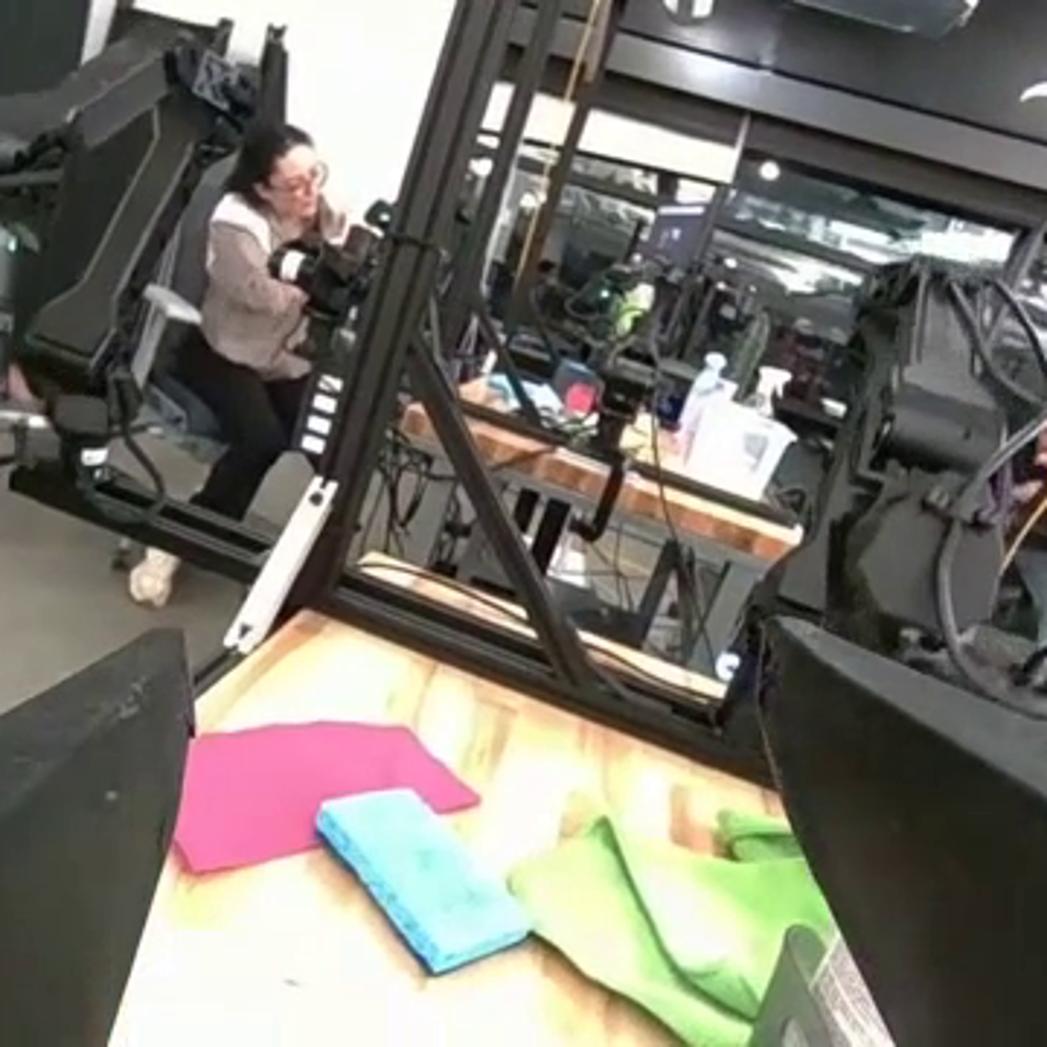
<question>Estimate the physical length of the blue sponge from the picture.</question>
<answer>0.107 m</answer>
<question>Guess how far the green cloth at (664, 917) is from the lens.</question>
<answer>0.503 m</answer>
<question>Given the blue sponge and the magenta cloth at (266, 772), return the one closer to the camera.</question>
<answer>the blue sponge</answer>
